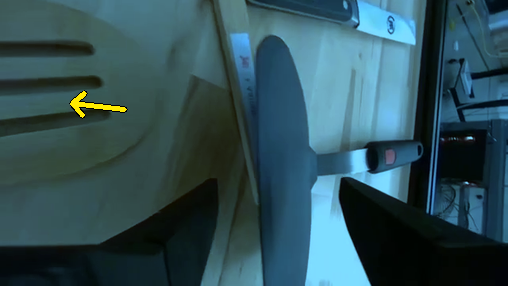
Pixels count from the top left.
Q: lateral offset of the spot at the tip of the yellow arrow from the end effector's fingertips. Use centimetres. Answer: Left: 8.0 cm.
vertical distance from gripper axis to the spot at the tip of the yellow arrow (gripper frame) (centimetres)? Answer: Up: 3.6 cm.
